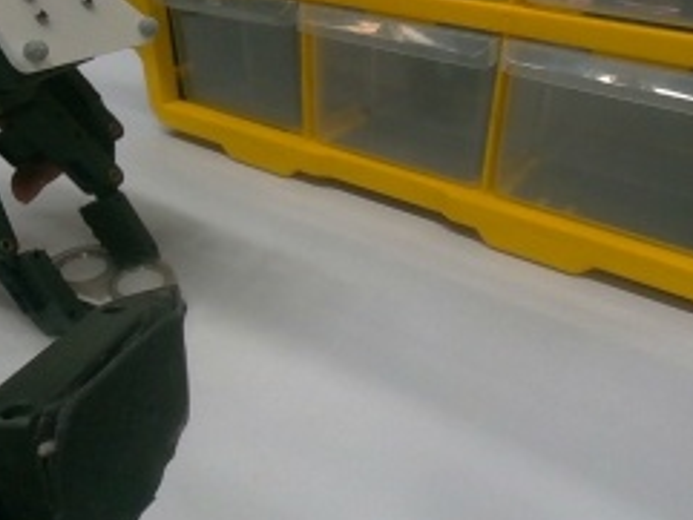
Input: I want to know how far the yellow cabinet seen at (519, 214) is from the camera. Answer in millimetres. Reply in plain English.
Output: 319 mm or so.
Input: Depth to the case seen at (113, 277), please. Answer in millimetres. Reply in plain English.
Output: Somewhere near 284 mm.
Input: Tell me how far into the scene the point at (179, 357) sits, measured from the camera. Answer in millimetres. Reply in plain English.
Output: I'd estimate 93 mm.
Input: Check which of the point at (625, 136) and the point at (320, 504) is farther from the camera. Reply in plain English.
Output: It's the point at (625, 136).
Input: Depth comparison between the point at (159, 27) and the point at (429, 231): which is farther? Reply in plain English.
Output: The point at (159, 27) is more distant.
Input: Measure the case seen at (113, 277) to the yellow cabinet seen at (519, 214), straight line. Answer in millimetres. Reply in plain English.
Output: Approximately 198 mm.
